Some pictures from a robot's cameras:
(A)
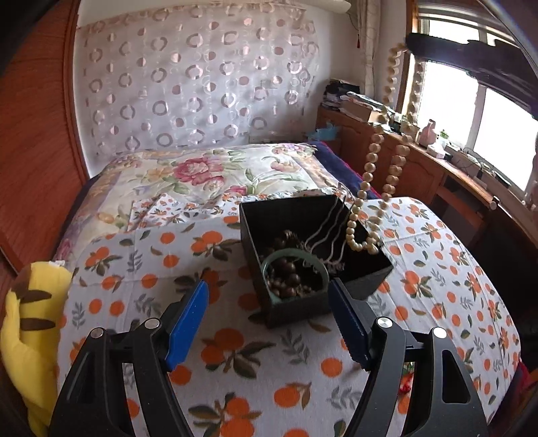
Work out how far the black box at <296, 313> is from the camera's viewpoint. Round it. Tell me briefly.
Maybe 17 cm.

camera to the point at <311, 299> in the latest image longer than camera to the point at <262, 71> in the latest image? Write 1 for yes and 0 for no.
0

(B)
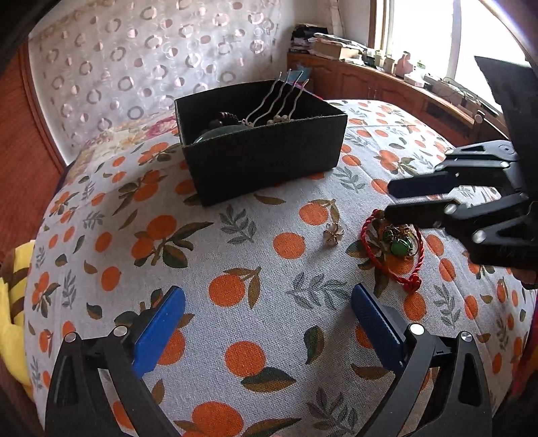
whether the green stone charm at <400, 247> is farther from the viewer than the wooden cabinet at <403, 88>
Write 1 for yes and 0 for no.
0

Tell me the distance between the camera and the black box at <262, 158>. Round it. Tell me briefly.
It's 14 cm away.

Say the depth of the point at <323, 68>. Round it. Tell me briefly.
Its depth is about 134 cm.

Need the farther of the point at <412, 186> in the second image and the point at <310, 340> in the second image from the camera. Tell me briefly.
The point at <412, 186> in the second image.

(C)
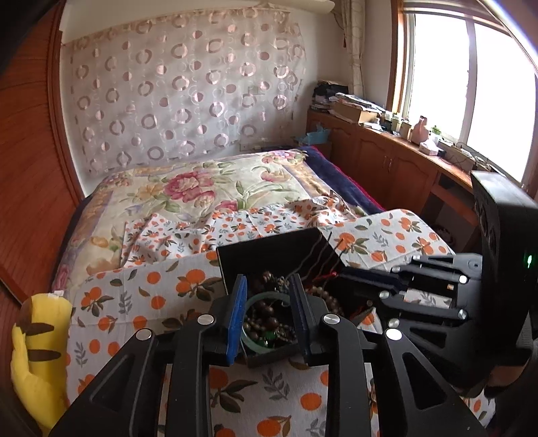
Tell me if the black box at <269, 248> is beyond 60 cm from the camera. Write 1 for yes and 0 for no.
0

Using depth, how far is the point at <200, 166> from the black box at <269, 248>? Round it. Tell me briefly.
That's roughly 109 cm.

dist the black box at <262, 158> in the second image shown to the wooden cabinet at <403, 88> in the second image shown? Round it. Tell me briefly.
It's about 139 cm.

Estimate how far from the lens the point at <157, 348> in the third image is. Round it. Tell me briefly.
Its depth is about 6 cm.

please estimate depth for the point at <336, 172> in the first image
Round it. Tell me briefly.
Looks like 111 cm.

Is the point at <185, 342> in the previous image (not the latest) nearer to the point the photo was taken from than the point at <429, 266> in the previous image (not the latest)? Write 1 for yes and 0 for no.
1

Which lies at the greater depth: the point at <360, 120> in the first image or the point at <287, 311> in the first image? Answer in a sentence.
That would be the point at <360, 120> in the first image.

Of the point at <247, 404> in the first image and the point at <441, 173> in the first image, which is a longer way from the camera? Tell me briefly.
Looks like the point at <441, 173> in the first image.

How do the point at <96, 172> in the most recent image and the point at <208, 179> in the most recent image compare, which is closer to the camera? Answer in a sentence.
I'd say the point at <208, 179> in the most recent image.

